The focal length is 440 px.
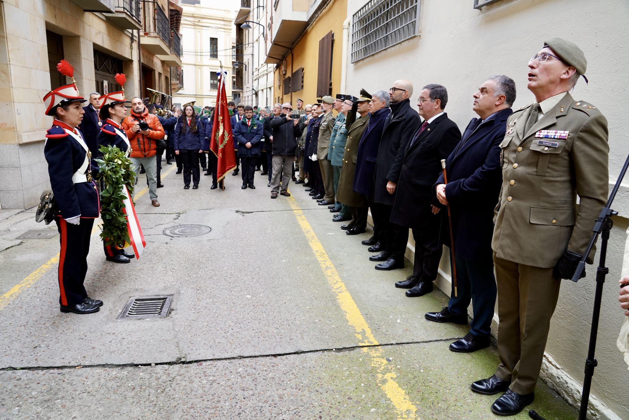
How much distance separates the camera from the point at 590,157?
7.85ft

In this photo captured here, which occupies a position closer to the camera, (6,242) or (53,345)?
(53,345)

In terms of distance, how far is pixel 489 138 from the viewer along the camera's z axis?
10.9 ft

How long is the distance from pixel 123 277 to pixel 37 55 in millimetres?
5894

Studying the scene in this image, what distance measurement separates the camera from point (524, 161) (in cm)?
263

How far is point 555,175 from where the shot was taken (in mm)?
2510

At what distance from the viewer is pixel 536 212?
259 centimetres

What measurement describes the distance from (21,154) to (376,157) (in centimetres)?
615

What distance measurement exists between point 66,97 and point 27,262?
2396mm

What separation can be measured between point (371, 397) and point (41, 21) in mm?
9324

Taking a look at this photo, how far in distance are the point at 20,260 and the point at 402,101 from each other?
485cm

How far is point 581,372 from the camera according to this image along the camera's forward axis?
9.36 ft

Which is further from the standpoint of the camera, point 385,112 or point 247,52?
point 247,52

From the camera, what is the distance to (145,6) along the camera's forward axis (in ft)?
66.8

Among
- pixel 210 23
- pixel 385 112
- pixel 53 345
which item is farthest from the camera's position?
pixel 210 23

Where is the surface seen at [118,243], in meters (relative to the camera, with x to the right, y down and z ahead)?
(-2.14, 0.37, 4.80)

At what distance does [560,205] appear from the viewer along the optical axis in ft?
8.33

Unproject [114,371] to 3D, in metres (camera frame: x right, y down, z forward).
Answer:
(-1.41, 1.14, 3.10)

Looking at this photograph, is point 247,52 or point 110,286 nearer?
point 110,286

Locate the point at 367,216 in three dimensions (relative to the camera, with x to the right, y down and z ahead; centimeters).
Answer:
(82, 9, 684)

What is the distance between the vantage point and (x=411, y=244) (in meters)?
5.77

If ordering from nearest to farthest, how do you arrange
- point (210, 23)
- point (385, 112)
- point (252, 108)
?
1. point (385, 112)
2. point (252, 108)
3. point (210, 23)

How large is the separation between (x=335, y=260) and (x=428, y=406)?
2845mm
